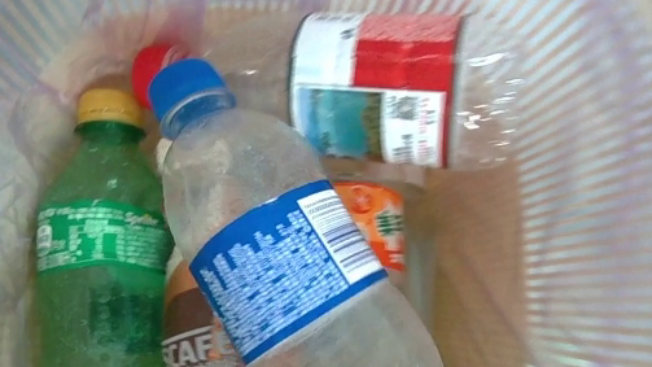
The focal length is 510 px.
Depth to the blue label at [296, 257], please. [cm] 16.7
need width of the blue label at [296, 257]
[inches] 2.2
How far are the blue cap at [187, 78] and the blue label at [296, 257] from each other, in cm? 9.3
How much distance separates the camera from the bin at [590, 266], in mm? 193
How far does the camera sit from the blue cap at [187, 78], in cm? 20.6
